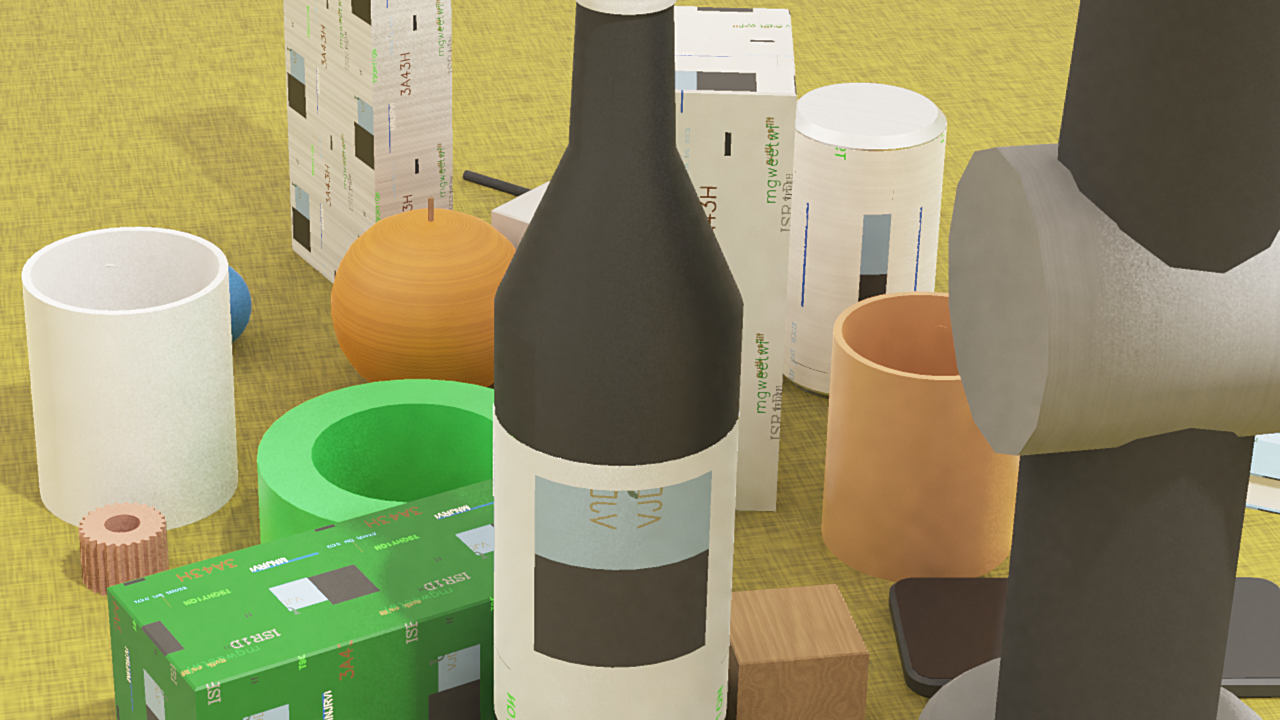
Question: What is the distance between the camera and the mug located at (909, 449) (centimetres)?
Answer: 105.5 cm

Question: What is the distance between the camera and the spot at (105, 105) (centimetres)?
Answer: 148.4 cm

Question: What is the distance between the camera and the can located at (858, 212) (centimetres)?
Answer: 116.6 cm

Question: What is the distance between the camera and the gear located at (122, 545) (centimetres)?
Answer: 105.1 cm

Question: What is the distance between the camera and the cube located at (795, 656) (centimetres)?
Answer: 95.3 cm

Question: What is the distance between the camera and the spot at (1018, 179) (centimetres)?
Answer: 81.7 cm

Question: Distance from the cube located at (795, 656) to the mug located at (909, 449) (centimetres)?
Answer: 13.1 cm

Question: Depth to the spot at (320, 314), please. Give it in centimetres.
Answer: 127.3 cm

